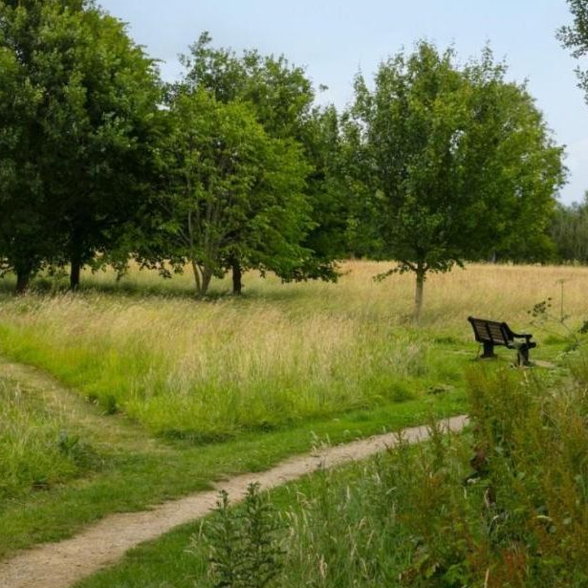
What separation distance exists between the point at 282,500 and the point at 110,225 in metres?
19.0

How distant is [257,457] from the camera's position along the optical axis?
10021 millimetres

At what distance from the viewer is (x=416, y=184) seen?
21.9m

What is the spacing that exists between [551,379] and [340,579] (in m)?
5.85

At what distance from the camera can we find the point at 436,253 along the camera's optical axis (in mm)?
22529

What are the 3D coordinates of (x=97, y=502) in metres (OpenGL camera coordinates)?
(-1.92, -2.03, -8.35)

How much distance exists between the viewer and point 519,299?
26884 mm

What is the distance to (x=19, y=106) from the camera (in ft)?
73.4

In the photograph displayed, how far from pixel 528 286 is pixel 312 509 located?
24345 millimetres

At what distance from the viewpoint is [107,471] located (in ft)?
31.1

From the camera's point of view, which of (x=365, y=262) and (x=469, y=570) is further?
(x=365, y=262)

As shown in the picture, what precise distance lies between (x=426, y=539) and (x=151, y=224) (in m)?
20.6

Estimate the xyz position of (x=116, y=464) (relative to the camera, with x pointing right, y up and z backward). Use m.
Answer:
(-2.03, -1.94, -9.78)

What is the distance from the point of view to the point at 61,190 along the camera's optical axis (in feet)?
76.7

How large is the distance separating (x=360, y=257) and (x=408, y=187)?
32.6 m

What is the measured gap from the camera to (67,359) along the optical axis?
48.0ft

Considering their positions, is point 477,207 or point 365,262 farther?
point 365,262

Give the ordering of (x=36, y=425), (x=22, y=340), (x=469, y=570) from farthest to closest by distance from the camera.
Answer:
(x=22, y=340) > (x=36, y=425) > (x=469, y=570)

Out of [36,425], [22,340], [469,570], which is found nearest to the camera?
[469,570]

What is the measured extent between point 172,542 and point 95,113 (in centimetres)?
1882

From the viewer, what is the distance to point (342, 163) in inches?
917

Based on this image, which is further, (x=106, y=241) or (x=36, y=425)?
(x=106, y=241)

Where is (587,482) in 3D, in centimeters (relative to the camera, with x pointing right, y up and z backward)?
(182, -116, -543)
